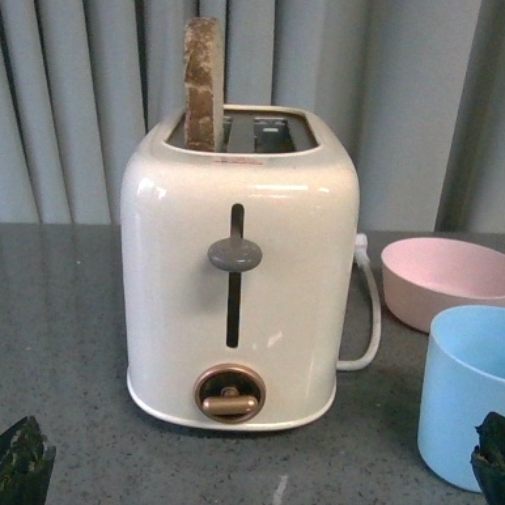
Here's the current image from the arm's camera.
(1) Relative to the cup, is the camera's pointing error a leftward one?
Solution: yes
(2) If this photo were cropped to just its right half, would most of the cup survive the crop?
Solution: yes
